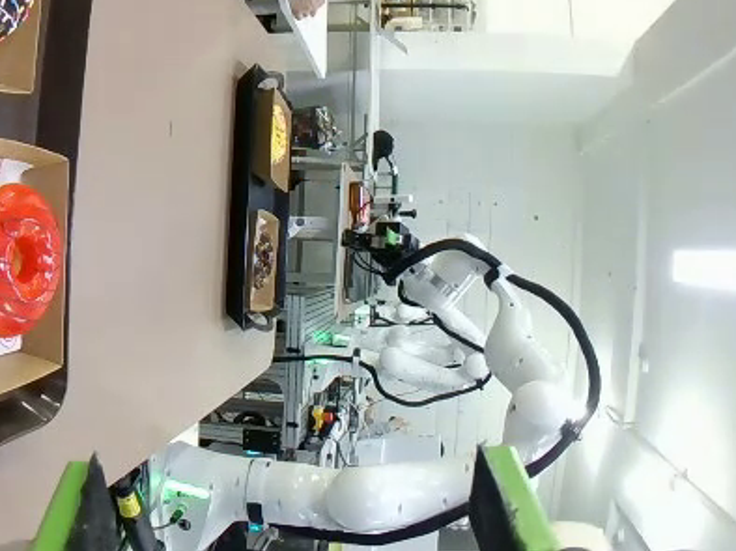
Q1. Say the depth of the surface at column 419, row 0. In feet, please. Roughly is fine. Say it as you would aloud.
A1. Fourteen feet.

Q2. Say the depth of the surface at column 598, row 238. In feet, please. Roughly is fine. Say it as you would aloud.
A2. Fifteen feet.

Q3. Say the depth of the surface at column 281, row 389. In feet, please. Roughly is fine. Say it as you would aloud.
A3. Eight feet.

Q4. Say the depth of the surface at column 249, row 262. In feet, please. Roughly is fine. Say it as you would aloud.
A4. Three feet.

